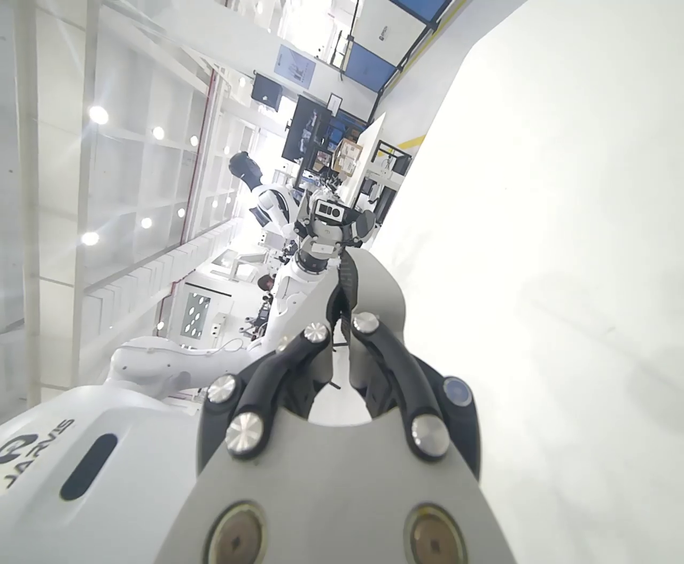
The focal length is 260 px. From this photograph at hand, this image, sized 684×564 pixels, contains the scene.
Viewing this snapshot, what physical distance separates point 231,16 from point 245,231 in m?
3.706

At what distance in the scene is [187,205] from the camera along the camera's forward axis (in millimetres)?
5221

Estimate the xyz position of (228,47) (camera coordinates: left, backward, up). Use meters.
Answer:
(1.850, -3.755, 3.561)

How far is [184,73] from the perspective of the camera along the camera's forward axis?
394.4cm

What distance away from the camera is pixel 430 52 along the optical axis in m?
2.733

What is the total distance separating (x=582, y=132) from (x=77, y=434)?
655 millimetres

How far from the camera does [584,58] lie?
0.259 metres

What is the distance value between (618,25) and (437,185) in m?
0.274

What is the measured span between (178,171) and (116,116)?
140.9 centimetres

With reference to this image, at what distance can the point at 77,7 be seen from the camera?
217.1cm

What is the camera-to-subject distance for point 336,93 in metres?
4.526

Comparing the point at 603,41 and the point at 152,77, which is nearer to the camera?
the point at 603,41

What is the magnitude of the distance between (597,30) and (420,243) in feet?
1.069

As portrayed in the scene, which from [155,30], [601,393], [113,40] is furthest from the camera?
[155,30]

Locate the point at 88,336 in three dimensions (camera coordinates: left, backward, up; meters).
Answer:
(3.990, -3.665, -0.999)

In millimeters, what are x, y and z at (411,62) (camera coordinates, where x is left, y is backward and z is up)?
(-929, -3391, 2977)

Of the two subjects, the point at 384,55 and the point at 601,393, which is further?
the point at 384,55

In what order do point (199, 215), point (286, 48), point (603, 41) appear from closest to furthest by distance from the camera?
point (603, 41) → point (286, 48) → point (199, 215)

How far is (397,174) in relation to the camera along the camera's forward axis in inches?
60.34

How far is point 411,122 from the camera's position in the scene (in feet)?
8.777

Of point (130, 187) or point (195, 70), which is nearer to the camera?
point (130, 187)

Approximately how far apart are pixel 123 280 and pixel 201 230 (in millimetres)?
2103

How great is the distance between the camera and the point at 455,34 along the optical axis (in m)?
2.240
